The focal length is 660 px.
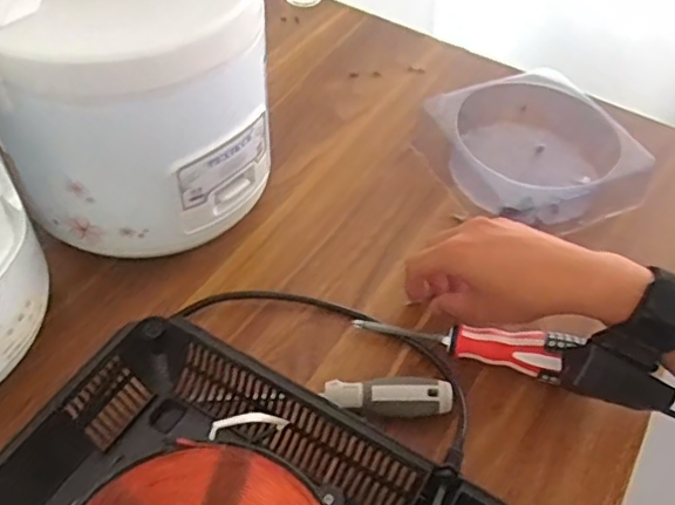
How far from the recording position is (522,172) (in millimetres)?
665

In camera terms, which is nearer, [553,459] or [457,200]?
[553,459]

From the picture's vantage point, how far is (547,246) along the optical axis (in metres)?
0.432

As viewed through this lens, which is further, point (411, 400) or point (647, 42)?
point (647, 42)

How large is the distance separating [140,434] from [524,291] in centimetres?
27.0

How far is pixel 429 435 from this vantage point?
1.478 feet

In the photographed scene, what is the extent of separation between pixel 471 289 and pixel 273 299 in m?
0.157

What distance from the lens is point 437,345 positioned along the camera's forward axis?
49.3 centimetres

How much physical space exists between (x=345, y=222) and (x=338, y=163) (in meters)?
0.079

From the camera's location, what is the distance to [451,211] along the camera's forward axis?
1.973 ft

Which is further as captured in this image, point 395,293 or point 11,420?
point 395,293

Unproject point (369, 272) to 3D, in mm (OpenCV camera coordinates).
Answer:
(27, 17, 555)

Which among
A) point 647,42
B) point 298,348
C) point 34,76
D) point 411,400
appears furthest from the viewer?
point 647,42

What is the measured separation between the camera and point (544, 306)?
0.430 m

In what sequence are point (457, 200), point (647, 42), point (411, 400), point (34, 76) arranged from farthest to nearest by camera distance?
point (647, 42), point (457, 200), point (411, 400), point (34, 76)

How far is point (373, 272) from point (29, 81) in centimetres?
28.8

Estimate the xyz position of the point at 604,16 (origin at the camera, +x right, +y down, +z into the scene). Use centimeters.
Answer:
(58.0, -51.2, 143.7)

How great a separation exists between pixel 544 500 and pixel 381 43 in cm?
55.0

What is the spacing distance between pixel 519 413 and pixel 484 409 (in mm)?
25

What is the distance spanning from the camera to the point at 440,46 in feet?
2.630

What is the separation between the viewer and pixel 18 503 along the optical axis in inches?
16.72

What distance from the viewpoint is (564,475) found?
447mm

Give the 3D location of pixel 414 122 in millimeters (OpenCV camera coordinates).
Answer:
(81, -137, 699)
